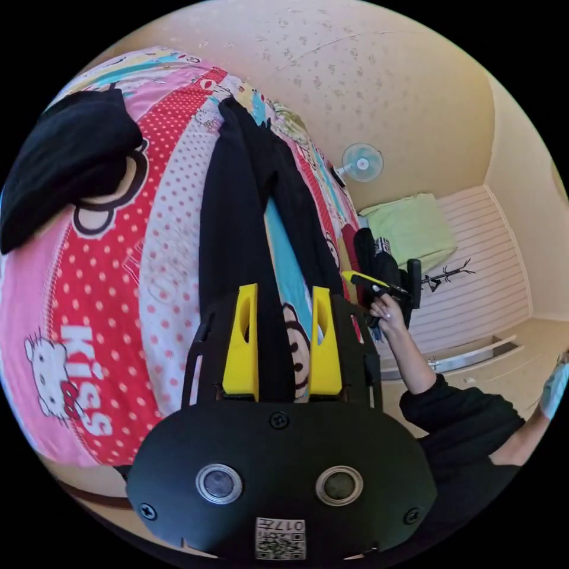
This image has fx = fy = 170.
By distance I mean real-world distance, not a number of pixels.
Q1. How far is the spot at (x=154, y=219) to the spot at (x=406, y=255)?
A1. around 2513 mm

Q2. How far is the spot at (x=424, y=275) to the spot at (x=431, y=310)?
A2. around 563 mm

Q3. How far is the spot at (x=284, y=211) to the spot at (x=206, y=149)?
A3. around 246 mm

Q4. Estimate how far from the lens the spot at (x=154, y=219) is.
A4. around 174 mm

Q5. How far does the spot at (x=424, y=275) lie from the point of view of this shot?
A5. around 1944 mm

